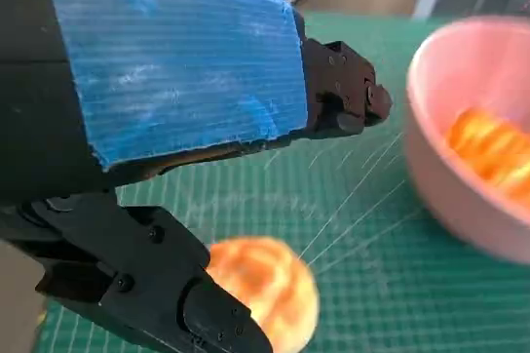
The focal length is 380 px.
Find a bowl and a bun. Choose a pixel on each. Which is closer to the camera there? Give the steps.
Bowl: at (459, 215), depth ≈ 23.0 cm
Bun: at (277, 291), depth ≈ 20.8 cm
Compare the depths: 20.8 < 23.0
Closer to the camera: bun
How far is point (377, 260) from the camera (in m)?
0.271
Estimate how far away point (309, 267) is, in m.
0.262
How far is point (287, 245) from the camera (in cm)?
27.0
